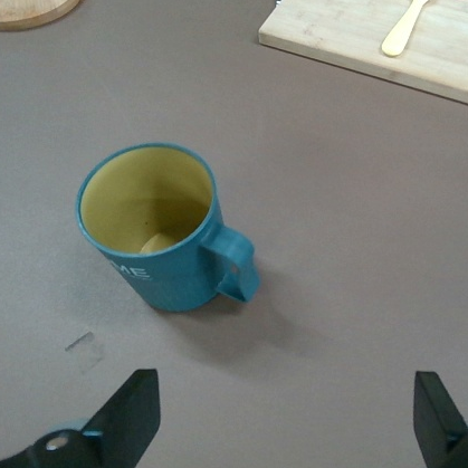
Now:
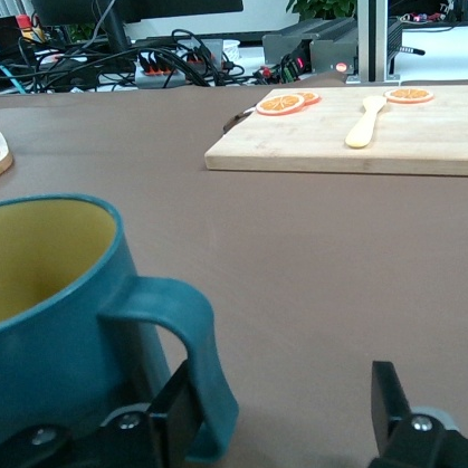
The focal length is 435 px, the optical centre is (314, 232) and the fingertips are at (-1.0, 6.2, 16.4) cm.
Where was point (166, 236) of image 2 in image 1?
[224, 117]
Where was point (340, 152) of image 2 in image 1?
[374, 57]
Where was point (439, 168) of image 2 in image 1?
[451, 93]
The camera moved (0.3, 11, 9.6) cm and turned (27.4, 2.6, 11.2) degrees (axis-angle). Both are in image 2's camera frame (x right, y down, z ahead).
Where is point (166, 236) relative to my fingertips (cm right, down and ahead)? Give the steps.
Same point in image 1: (224, 117)
Lens distortion: small
Corrected for the turn = (224, 117) rotated by (-27.4, -2.6, -11.2) degrees = (203, 350)
Disparity in y = 350 - 236 = 114 px
Pixels from centre = 350 - 232 = 118 px
Depth = (focal length · move down - pixels from centre · move ahead) / disparity = (435 · 11 - 118 · 9.6) / 114 = (4785 - 1132.8) / 114 = 3652.2 / 114 = 32.0 cm
Right of the camera = (x - centre x) · depth / focal length = (166 - 314) · 32.0 / 435 = -10.9 cm
Down from the camera = (y - centre y) · depth / focal length = (236 - 232) · 32.0 / 435 = 0.3 cm
From the fingertips = (right, down, depth) - fingertips = (-10.9, 0.3, 32.0) - (-1.0, 6.2, 16.4) = (-9.9, -5.9, 15.6) cm
Between the fingers? no
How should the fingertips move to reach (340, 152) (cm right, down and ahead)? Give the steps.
Same point in image 1: (374, 57)
Lens distortion: small
Corrected for the turn = (374, 57) rotated by (-27.4, -2.6, -11.2) degrees = (337, 267)
Disparity in y = 267 - 152 = 115 px
Pixels from centre = 267 - 232 = 35 px
Depth = (focal length · move down - pixels from centre · move ahead) / disparity = (435 · 11 - 35 · 9.6) / 115 = (4785 - 336) / 115 = 4449 / 115 = 38.7 cm
Right of the camera = (x - centre x) · depth / focal length = (340 - 314) · 38.7 / 435 = 2.3 cm
Down from the camera = (y - centre y) · depth / focal length = (152 - 232) · 38.7 / 435 = -7.1 cm
From the fingertips = (right, down, depth) - fingertips = (2.3, -7.1, 38.7) - (-1.0, 6.2, 16.4) = (3.3, -13.3, 22.3) cm
Between the fingers? no
